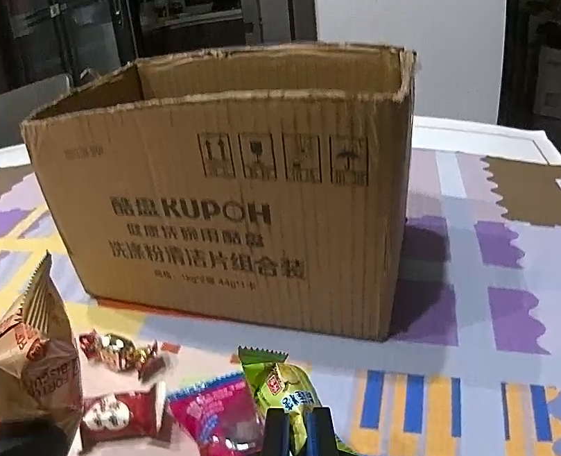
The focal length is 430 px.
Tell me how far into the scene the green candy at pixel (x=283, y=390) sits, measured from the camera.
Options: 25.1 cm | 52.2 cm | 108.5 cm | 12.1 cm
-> 12.1 cm
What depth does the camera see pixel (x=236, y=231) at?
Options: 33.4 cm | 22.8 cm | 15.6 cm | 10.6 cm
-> 22.8 cm
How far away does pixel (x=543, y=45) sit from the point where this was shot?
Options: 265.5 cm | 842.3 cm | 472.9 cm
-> 265.5 cm
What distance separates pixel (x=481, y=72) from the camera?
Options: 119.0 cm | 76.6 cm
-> 119.0 cm
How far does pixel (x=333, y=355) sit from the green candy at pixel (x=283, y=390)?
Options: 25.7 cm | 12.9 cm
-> 12.9 cm
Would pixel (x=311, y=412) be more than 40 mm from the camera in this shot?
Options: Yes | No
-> Yes
